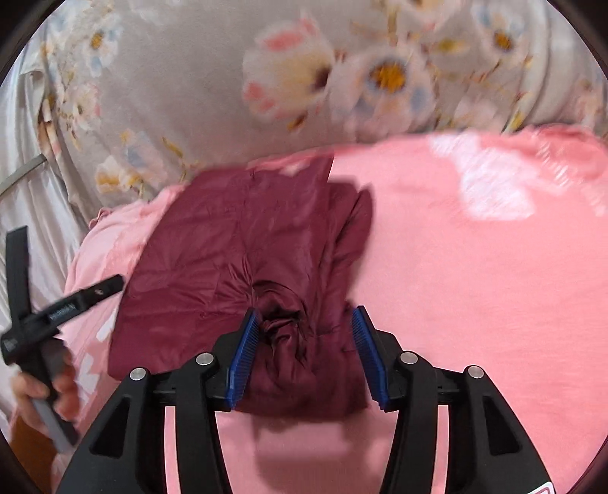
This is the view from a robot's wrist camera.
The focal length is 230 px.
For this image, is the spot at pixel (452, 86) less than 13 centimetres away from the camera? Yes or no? No.
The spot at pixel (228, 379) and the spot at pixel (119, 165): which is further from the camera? spot at pixel (119, 165)
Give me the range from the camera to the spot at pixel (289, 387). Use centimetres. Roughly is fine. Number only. 10
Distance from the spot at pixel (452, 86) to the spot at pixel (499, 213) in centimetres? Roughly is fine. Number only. 30
